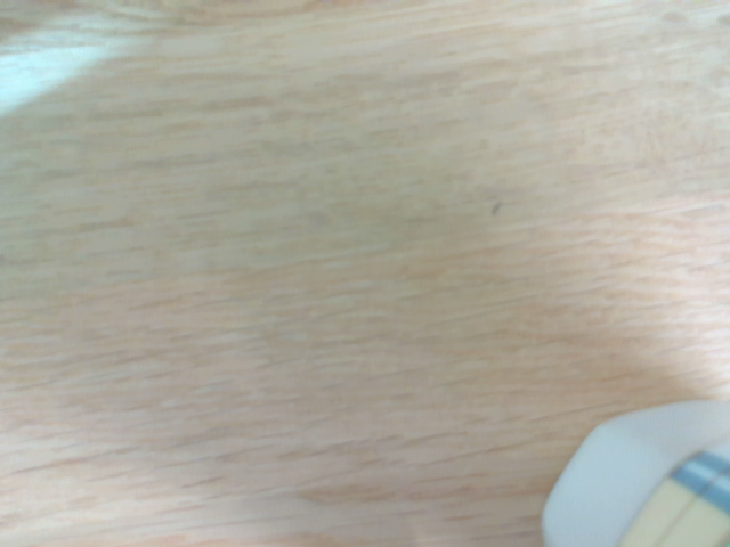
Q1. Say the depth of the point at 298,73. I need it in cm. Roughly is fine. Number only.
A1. 15

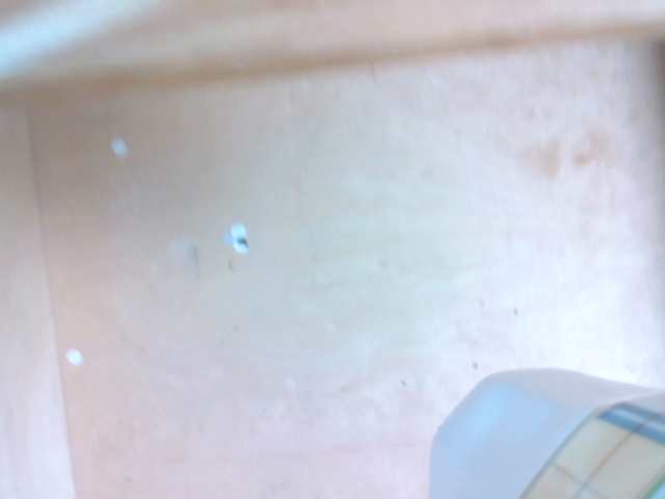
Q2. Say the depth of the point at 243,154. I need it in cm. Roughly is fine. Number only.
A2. 36

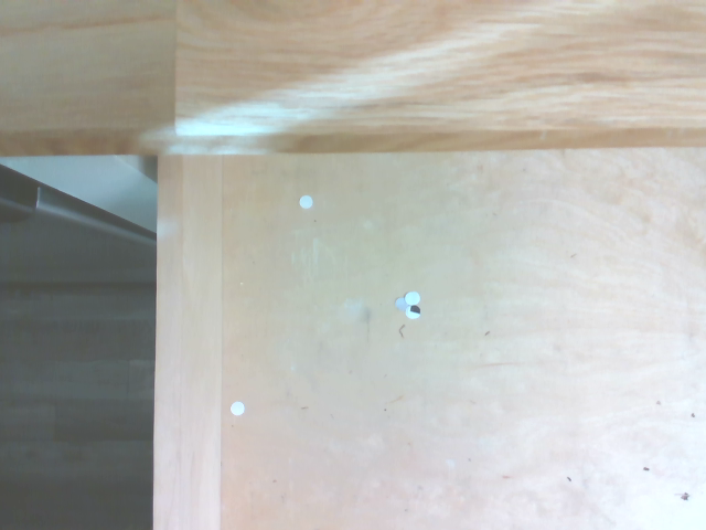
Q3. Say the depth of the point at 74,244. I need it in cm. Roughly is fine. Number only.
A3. 130

